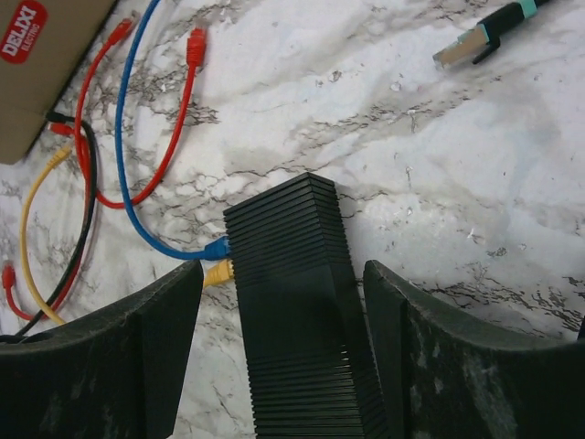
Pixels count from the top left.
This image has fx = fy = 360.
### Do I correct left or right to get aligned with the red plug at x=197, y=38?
left

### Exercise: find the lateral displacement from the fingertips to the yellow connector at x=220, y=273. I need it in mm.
42 left

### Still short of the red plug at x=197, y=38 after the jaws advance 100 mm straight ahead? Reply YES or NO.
YES

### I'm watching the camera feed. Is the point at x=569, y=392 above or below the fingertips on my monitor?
below

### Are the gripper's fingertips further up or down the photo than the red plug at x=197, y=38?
down

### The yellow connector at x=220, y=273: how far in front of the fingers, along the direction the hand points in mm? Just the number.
43

